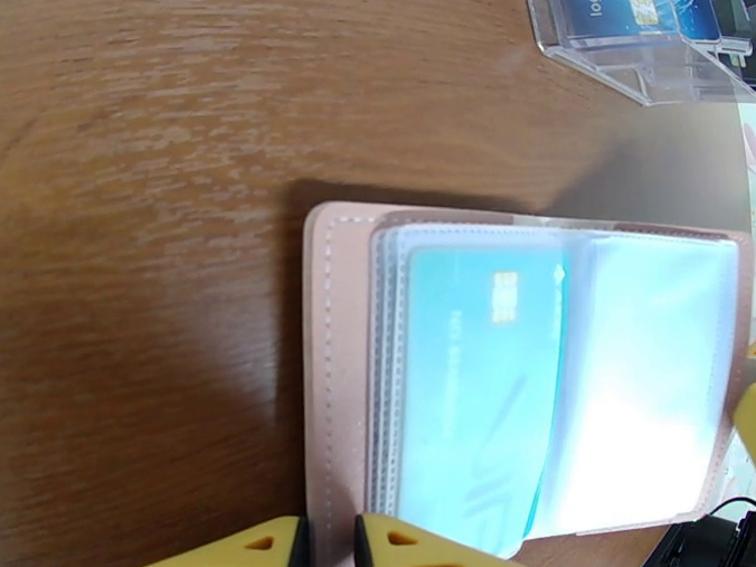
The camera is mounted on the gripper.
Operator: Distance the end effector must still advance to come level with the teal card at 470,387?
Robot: 1.7 centimeters
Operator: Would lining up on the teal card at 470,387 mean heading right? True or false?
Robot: True
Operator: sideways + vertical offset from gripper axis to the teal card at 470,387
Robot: 2.5 centimeters to the right, then 2.3 centimeters up
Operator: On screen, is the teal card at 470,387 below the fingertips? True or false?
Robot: False
